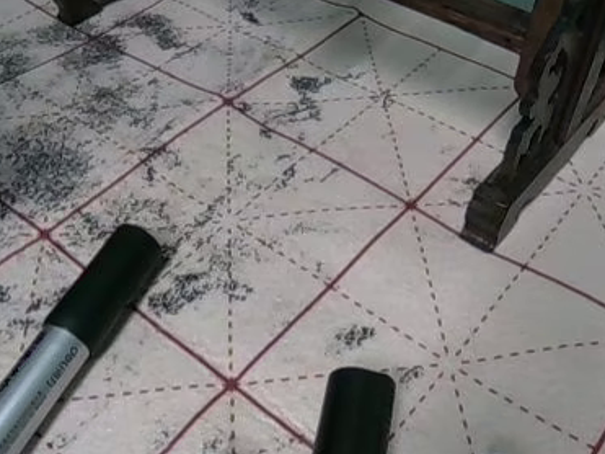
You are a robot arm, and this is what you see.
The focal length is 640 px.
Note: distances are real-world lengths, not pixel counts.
How far is pixel (229, 345) located from pixel (486, 338)? A rough figure will do.
Answer: 3 in
Please give distance of pixel (193, 118) from pixel (191, 386). A rough figure will do.
Answer: 5 in
distance from camera to pixel (193, 118)? A rough figure will do.
Answer: 11 in
